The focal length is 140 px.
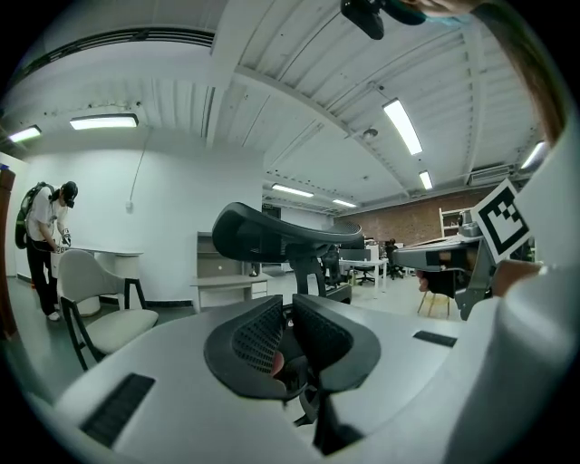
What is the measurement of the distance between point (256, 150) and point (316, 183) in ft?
6.639

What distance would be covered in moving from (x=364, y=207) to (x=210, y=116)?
17.932 ft

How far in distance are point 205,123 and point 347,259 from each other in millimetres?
3668

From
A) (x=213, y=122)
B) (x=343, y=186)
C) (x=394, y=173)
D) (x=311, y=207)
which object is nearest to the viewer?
(x=213, y=122)

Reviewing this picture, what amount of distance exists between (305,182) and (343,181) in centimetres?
104.8

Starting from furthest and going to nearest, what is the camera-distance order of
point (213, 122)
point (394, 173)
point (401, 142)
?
point (394, 173) → point (401, 142) → point (213, 122)

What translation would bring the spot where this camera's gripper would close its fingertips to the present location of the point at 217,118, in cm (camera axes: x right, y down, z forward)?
(-90.0, -143.1, 116.4)

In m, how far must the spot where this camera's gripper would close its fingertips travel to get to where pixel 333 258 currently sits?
2.644

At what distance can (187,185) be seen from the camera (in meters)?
1.590

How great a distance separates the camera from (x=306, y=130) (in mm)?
1881

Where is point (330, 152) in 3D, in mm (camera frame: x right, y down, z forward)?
(785, -1520, 2395)

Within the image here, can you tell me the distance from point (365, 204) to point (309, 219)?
7.990ft

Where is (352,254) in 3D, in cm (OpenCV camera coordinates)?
(136.3, 52.1, 282.5)

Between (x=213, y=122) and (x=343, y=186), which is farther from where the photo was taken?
(x=343, y=186)

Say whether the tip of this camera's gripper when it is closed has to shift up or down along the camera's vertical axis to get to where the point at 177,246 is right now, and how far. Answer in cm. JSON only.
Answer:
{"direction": "down", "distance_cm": 14.7}

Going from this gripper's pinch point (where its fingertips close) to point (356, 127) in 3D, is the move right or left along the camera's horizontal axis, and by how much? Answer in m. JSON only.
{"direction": "right", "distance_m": 1.028}

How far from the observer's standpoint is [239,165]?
6.751 feet

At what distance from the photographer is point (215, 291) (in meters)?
1.603

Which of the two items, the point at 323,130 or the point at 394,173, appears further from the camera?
the point at 394,173

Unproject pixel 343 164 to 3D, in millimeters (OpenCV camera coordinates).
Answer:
(1186, -1482, 2773)

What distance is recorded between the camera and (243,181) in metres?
2.072

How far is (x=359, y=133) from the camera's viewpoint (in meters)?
1.673

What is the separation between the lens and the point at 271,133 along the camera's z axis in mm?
1917

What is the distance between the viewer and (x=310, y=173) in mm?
3195

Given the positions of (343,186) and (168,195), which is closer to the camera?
(168,195)

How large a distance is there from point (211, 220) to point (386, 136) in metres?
3.121

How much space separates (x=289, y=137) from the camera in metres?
2.020
